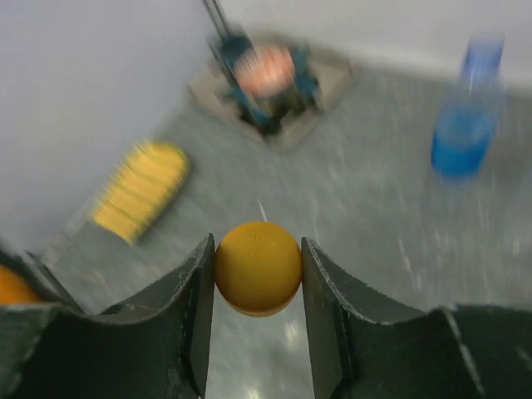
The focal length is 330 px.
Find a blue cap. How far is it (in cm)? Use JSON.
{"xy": [485, 49], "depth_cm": 30.7}
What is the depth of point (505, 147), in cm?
48.1
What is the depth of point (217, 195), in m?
0.610
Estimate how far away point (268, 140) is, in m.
0.632
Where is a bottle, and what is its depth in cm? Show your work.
Pixel: (470, 114)
Opposite edges: (449, 96), (498, 118)
Size in the image = √((498 − 449)² + (118 − 96)²) = 54 px
True size ≈ 5.8 cm
Depth = focal length × true size / size in the image = 330 × 5.8 / 54 = 35.4 cm
